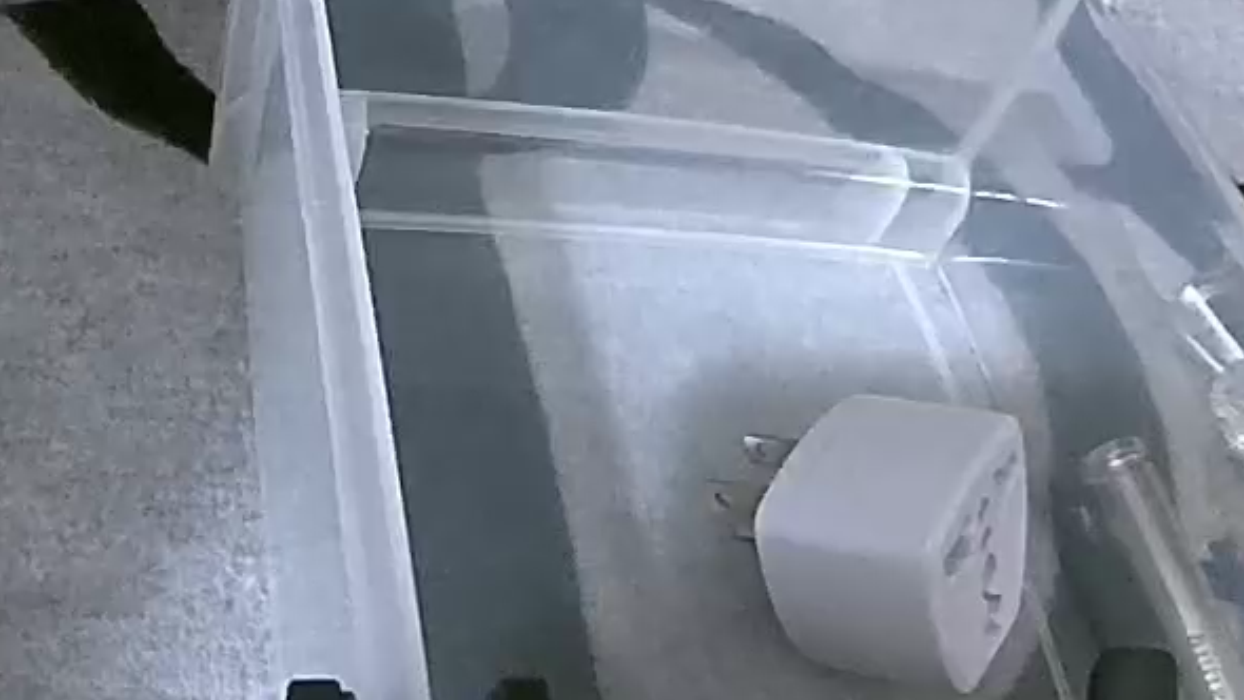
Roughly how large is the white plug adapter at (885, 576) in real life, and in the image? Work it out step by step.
Real span ≈ 4.1 cm
Edge pixels: (871, 676), (910, 400)
Span in pixels = √((910 − 871)² + (676 − 400)²) = 279 px
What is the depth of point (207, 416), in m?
0.204
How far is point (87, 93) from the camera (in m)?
0.238
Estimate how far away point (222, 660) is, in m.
0.182
